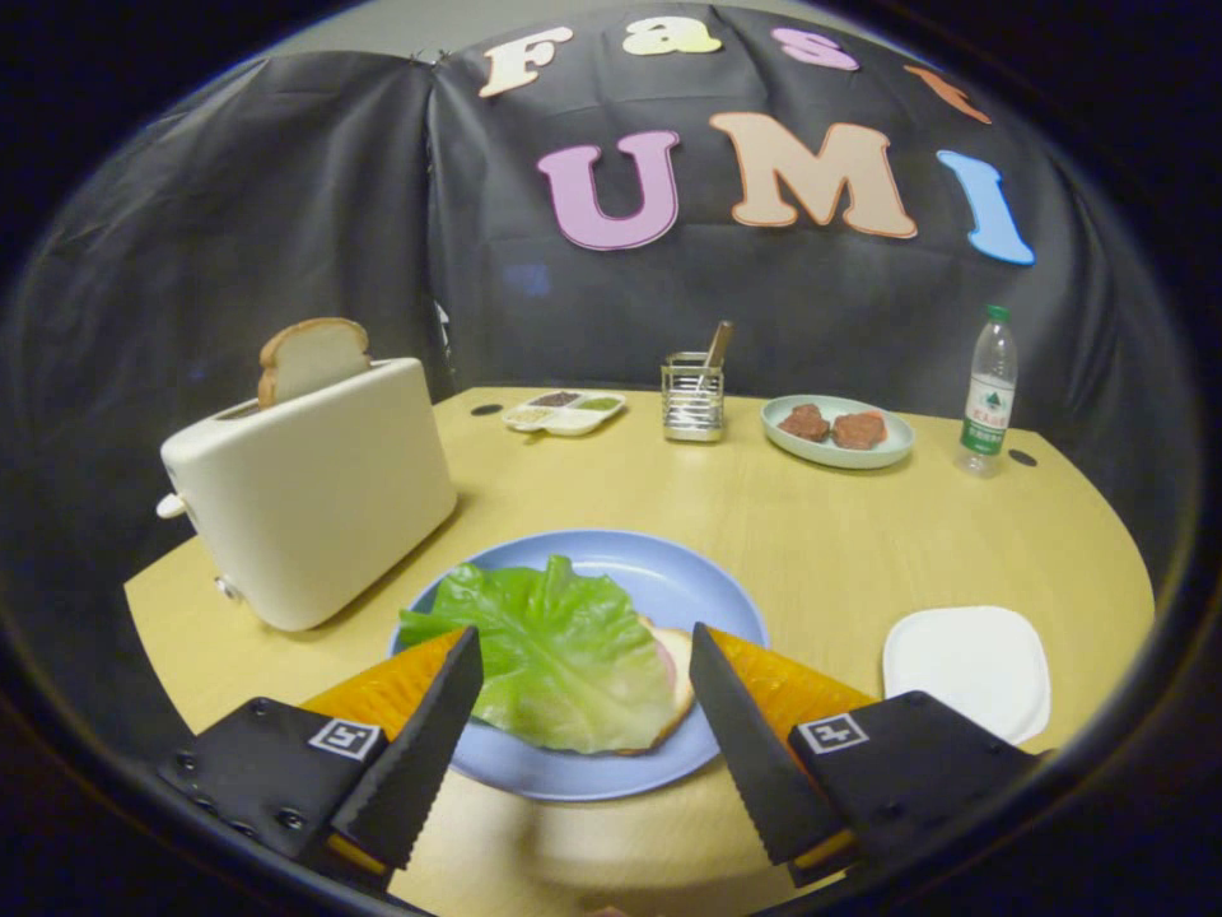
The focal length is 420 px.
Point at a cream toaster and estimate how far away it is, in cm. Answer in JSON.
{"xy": [317, 497], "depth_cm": 24.2}
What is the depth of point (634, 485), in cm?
43.8
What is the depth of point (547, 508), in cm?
41.3
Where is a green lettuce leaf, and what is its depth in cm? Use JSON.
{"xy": [553, 650], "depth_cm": 19.0}
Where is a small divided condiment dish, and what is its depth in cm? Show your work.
Pixel: (565, 410)
Opposite edges: (504, 413), (618, 413)
Size in pixels = 618 - 504 = 114 px
Actual size ≈ 18.6 cm
Distance from the camera = focal length * actual size / size in pixels = 420 * 18.6 / 114 = 68.5 cm
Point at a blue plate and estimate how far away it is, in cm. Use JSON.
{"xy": [661, 573], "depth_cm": 27.1}
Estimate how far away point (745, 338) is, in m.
0.747
